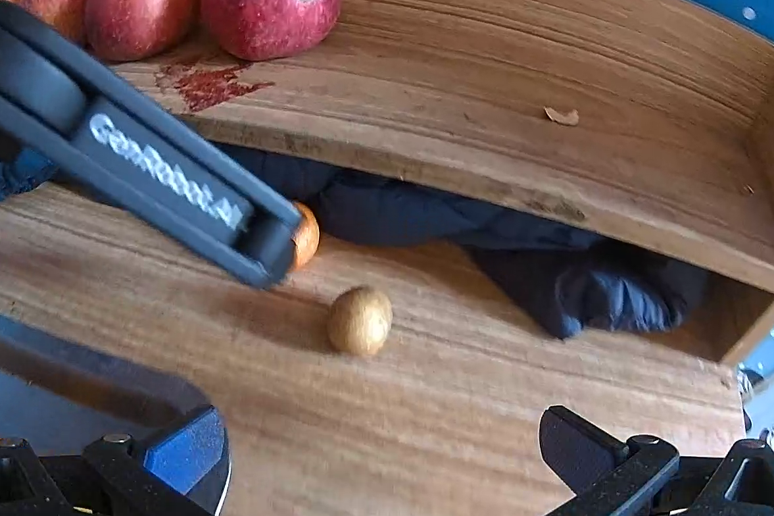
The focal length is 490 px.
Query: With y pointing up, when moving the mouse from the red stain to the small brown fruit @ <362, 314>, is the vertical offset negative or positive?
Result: negative
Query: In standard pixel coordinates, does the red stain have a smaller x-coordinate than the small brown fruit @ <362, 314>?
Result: yes
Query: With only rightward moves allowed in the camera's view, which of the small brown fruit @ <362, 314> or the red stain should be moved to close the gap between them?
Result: the red stain
